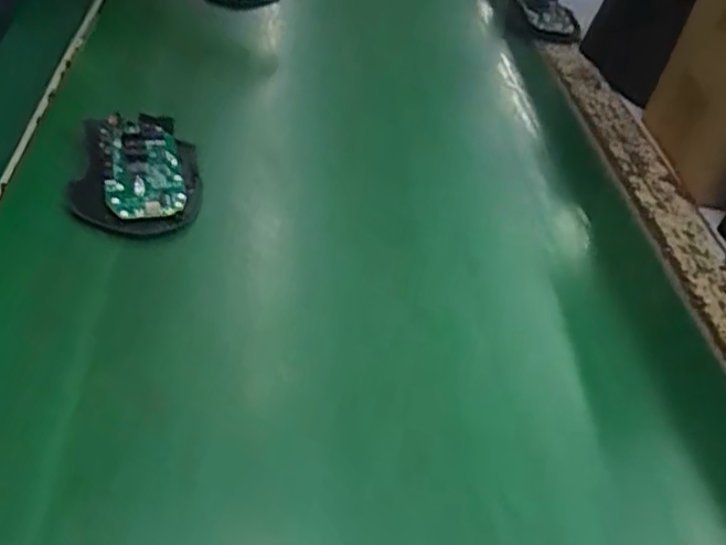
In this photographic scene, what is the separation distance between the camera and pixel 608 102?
65.4 cm

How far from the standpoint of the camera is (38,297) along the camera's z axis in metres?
0.836

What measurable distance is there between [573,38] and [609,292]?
0.456 metres

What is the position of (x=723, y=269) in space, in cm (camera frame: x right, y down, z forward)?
(23.8, -0.2, 47.6)

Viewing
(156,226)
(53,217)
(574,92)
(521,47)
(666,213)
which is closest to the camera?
(156,226)

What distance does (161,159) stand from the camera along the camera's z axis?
18.79 inches

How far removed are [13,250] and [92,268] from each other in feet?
0.334

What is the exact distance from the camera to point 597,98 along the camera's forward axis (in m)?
0.676

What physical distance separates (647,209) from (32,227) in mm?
652

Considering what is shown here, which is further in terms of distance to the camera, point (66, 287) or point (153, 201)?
point (66, 287)

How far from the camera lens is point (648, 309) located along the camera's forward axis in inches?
17.81

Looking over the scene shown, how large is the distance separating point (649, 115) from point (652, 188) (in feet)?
0.459

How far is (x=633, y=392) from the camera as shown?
47.4 centimetres

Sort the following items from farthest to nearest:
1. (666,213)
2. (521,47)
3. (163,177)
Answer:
(521,47), (666,213), (163,177)

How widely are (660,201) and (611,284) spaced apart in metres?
0.089

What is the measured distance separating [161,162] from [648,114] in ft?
1.446

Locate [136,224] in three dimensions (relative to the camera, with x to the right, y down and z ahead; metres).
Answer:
(-0.132, -0.028, 0.419)

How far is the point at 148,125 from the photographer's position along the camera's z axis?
498 millimetres

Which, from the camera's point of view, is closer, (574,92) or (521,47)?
(574,92)

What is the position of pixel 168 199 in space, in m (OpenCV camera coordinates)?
(-0.119, -0.045, 0.441)

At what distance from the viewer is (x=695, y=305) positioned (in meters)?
0.441

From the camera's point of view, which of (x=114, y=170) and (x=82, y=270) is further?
(x=82, y=270)

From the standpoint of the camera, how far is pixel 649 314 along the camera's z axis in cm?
45.2
